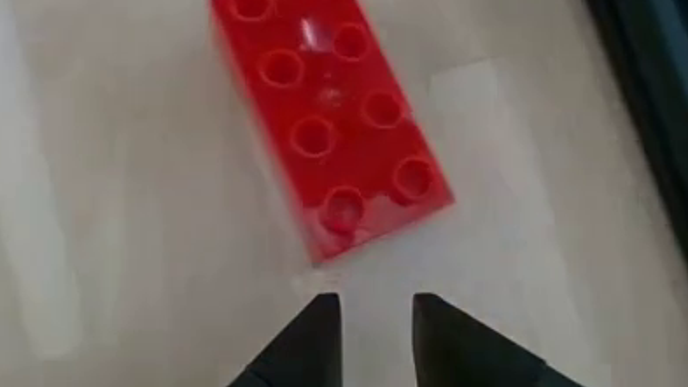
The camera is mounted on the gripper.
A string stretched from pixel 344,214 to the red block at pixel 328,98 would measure 0.026 m.
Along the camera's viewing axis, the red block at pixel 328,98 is 0.126 m out.
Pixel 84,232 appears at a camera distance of 0.131 m.
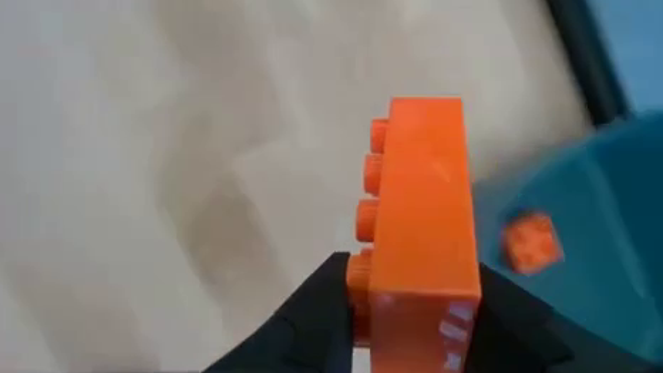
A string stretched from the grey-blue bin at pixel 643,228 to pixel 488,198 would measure 0.137 m.
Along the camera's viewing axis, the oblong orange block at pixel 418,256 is 0.079 m out.
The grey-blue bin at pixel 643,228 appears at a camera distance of 0.318 m.
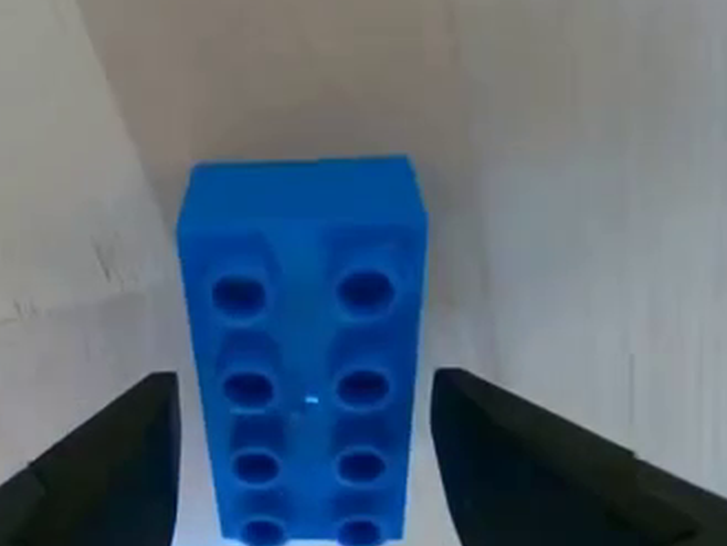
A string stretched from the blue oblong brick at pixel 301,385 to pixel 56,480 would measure 0.042 m.
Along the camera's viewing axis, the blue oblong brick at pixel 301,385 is 0.102 m out.
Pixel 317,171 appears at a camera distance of 0.102 m.
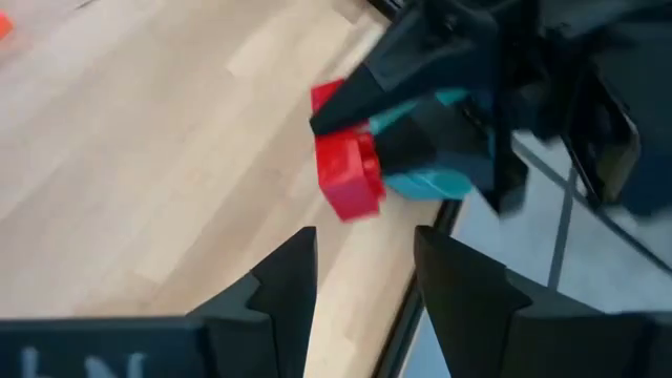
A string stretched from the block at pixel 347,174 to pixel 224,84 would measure 0.318 m.
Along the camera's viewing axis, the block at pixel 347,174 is 0.139 m out.
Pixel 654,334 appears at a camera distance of 0.036 m.
